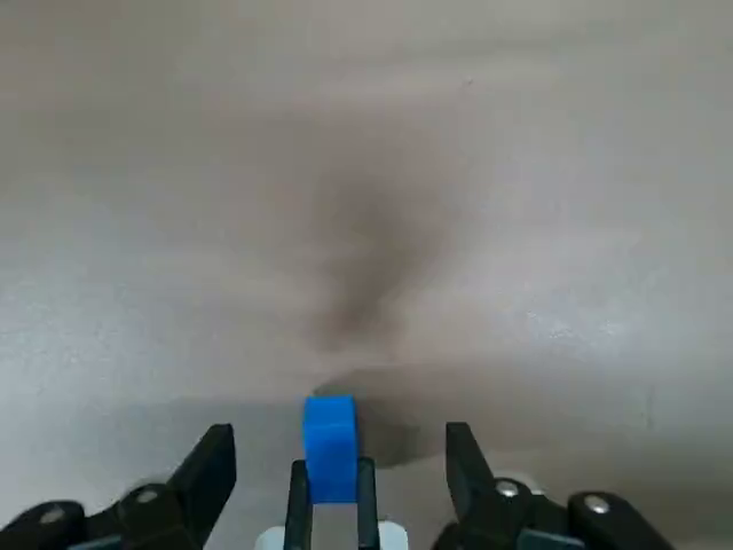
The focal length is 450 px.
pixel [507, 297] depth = 0.17 m
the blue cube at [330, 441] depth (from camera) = 0.15 m
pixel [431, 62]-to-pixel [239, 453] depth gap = 0.05 m
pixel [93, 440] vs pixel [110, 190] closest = Pixel [110, 190]
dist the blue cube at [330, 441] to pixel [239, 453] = 0.06 m
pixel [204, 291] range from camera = 0.17 m
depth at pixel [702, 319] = 0.17 m
